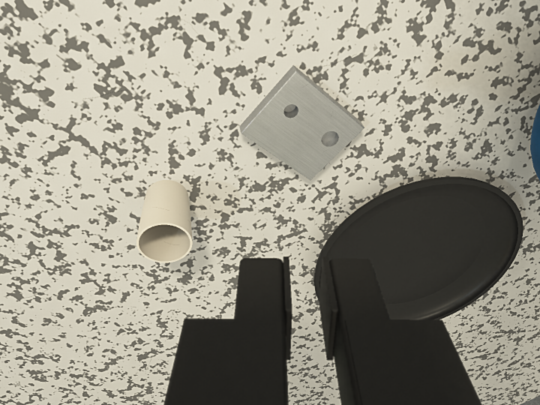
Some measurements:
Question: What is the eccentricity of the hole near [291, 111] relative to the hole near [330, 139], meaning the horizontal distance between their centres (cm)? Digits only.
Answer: 3

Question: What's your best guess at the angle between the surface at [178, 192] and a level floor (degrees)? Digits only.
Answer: 86

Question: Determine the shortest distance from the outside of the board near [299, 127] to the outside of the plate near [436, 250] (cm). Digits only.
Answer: 5

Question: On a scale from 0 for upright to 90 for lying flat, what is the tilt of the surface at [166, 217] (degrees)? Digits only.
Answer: 1

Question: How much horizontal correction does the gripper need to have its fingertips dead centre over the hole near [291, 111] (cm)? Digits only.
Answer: 4

